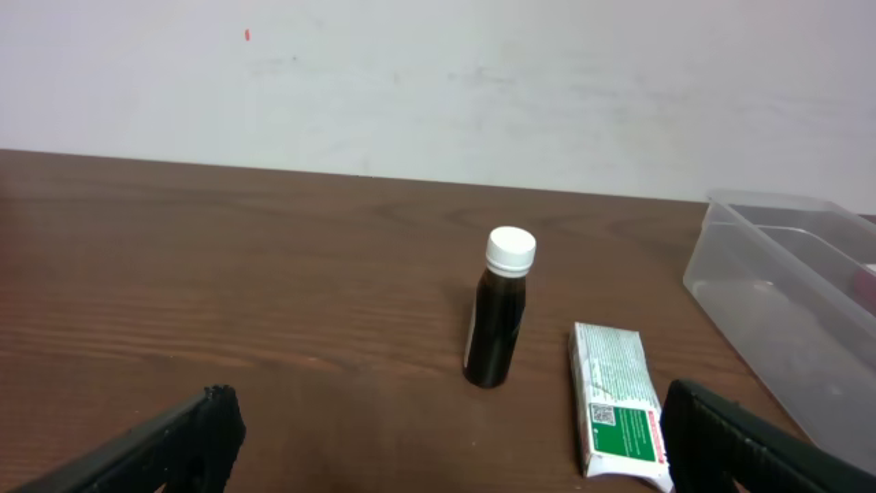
Taking the point where the gripper's fingers meet when closed as the origin, give the x, y, z location of the bottle in inches along the camera axes, x right, y up, z backward.
=> [1.5, 0.0, -7.3]
